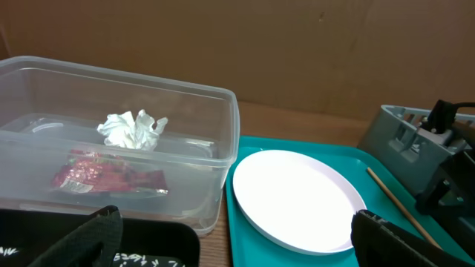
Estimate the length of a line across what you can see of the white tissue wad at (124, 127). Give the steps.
Actual span: about 8.7 cm
Endpoints: (100, 124), (162, 132)
Span in pixels = sqrt((162 - 100)^2 + (132 - 124)^2) = 63 px
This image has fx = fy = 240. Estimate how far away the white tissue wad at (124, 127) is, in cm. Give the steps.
Distance = focal length * actual span / span in pixels = 240 * 8.7 / 63 = 33.1 cm
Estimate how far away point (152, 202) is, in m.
0.27
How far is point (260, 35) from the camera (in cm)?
54.2
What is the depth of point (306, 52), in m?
0.57
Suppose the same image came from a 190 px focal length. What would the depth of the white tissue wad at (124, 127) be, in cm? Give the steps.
Distance = focal length * actual span / span in pixels = 190 * 8.7 / 63 = 26.2 cm
